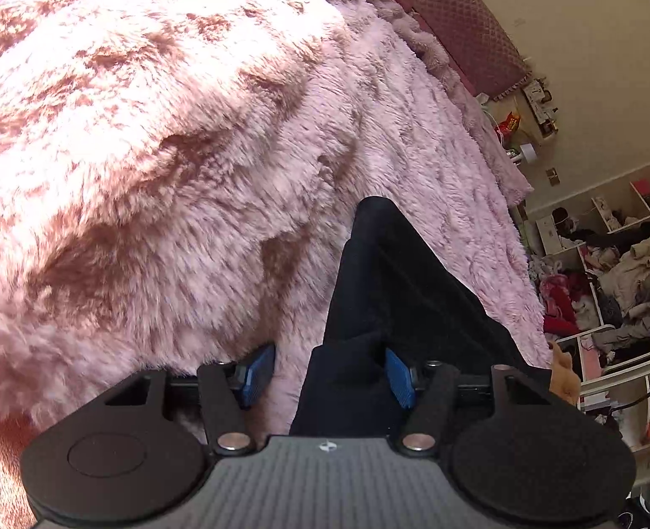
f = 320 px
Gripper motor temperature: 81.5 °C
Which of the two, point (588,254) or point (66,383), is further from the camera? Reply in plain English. Given point (588,254) and point (66,383), the farther one from the lens is point (588,254).
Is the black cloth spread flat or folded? Folded
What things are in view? Gripper, pink blanket, black cloth, shelves, clothes, wall
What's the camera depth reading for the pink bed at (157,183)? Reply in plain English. The pink bed at (157,183) has a depth from the camera of 0.104 meters.
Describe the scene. A gripper is held over a bed covered with a fluffy pink blanket, with a black cloth lying between its jaws. In the background, shelves are crammed with clothes beside a plain wall, and the view is tilted.
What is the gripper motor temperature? 81.5 °C
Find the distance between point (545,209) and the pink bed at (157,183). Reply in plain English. Measured point to point, point (545,209) and the pink bed at (157,183) are 3.162 meters apart.
